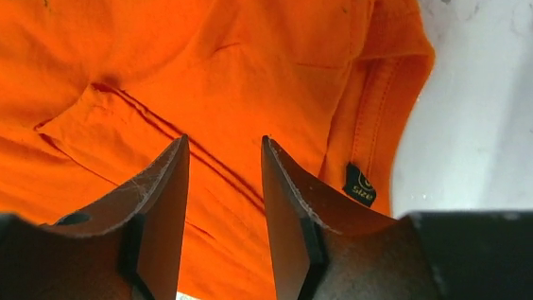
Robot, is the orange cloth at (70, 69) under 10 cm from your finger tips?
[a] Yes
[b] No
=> [b]
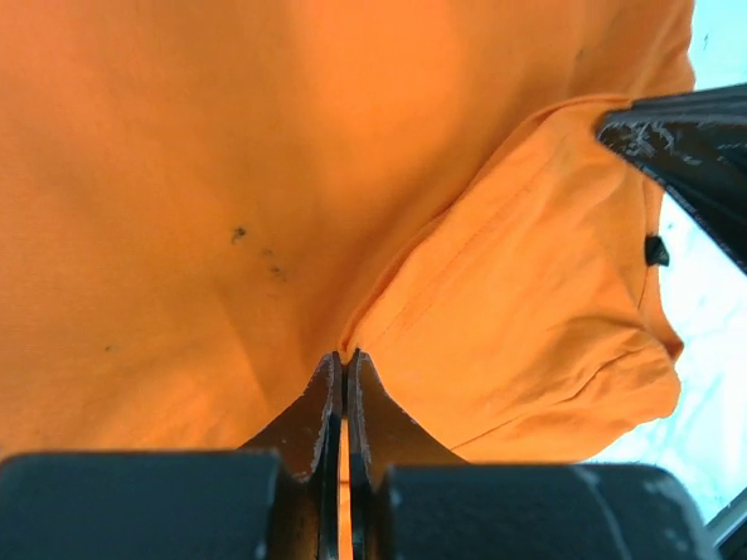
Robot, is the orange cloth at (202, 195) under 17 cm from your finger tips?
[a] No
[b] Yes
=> [b]
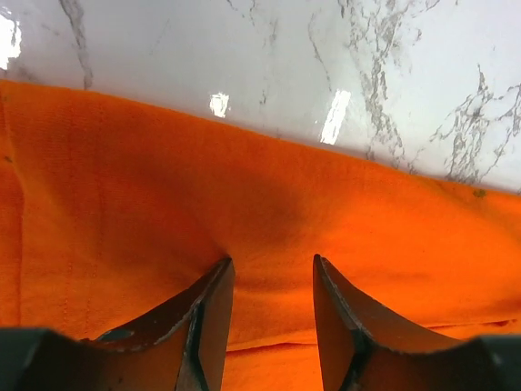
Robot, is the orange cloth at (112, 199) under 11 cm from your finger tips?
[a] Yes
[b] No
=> [a]
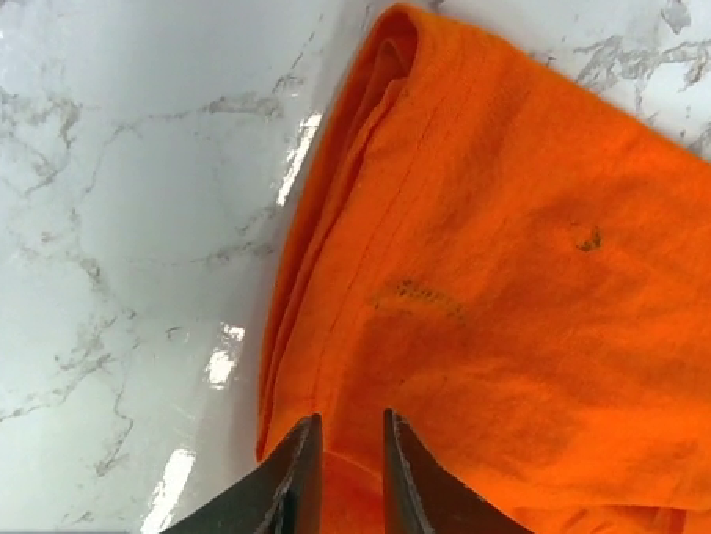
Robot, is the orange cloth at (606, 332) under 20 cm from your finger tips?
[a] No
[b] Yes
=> [b]
